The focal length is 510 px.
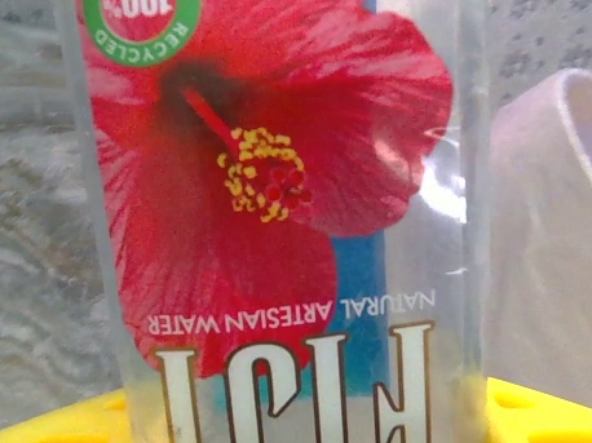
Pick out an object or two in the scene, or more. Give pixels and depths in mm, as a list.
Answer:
- pale pink bin (584,295): 183 mm
- bottle (274,165): 55 mm

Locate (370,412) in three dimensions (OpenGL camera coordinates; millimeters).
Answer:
(9, -23, -60)

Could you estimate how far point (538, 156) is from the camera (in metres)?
0.214

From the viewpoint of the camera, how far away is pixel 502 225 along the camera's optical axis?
0.717 feet

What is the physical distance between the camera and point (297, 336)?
57mm

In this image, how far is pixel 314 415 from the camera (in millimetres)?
59

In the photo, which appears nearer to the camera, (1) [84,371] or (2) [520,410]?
(2) [520,410]

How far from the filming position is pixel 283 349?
5.7 cm

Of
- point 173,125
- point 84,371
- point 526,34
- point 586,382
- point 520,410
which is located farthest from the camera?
point 526,34

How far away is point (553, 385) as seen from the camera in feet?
0.623

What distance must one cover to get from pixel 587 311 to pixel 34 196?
378 millimetres

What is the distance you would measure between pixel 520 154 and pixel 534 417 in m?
0.178

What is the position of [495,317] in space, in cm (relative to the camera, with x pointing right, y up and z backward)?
(8.5, -4.0, -21.3)

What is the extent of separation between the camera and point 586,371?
0.594ft

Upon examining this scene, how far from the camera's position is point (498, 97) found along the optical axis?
30.33 inches

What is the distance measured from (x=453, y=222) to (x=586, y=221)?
15.5 cm

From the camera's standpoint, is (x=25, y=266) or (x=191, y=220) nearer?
(x=191, y=220)

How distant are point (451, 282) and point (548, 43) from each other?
2.556 feet
